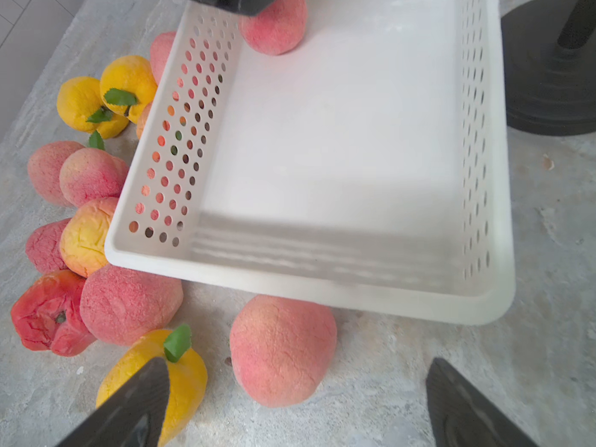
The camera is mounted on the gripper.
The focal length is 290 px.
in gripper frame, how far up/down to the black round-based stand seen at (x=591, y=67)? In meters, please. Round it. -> Up 0.08 meters.
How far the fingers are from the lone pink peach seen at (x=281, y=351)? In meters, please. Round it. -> 0.08 meters.
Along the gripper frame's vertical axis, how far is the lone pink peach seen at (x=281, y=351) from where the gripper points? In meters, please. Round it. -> Down 0.06 meters.
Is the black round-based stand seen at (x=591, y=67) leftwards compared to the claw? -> No.
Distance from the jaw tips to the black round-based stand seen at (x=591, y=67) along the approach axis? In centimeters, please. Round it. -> 16 centimeters.
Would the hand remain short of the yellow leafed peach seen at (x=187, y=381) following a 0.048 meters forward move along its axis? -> Yes.
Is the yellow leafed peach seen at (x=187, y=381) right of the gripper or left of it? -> Left.
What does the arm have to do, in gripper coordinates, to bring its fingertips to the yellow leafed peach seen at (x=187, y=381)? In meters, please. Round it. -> Left 0.08 meters / down 0.11 meters / forward 0.07 meters.
